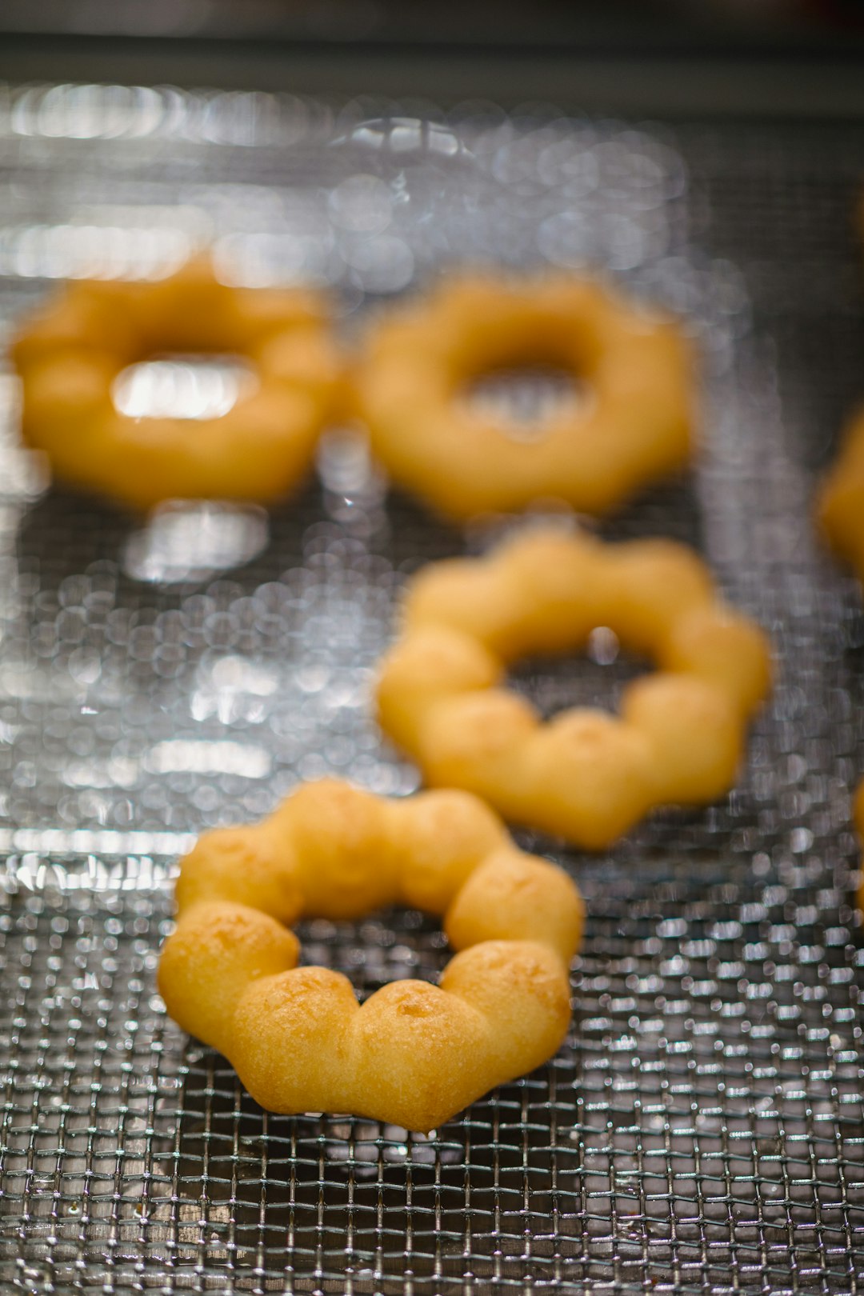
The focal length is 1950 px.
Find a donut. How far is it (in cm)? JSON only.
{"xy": [322, 1005], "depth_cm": 38.7}
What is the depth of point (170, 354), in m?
0.556
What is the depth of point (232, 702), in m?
0.471
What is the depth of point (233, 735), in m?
0.465
